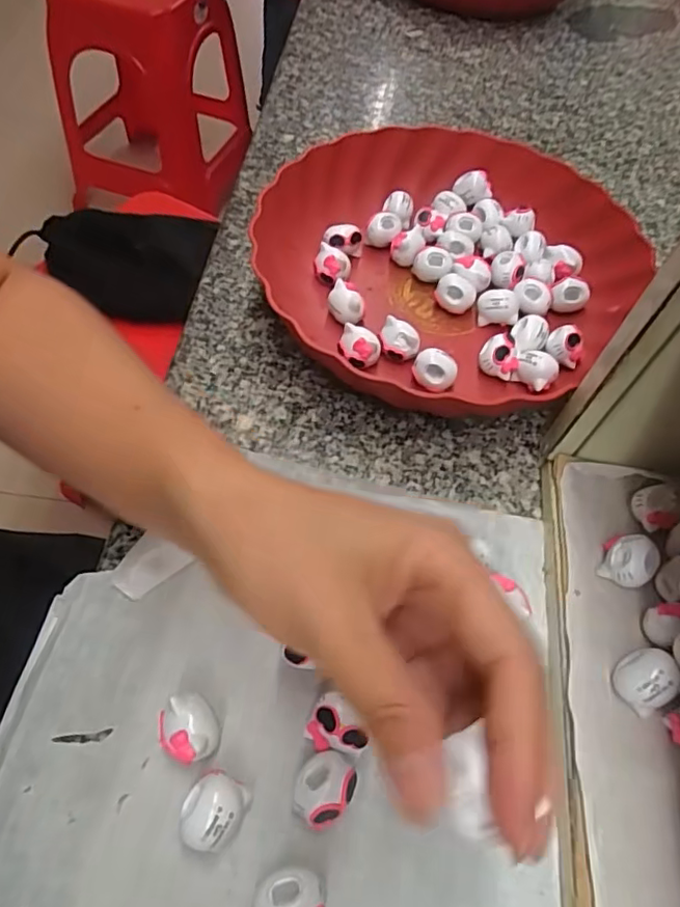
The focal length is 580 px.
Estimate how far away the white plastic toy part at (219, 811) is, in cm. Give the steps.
Edges: (230, 776), (193, 851)
True size ≈ 3.2 cm
Size in pixels = sqrt((230 - 193)^2 + (851 - 776)^2) = 84 px
Depth = focal length * true size / size in pixels = 580 * 3.2 / 84 = 22.1 cm
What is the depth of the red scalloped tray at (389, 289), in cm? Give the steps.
Edges: (250, 264), (655, 264)
True size ≈ 26.2 cm
Size in pixels = 655 - 250 = 405 px
Depth = focal length * true size / size in pixels = 580 * 26.2 / 405 = 37.5 cm
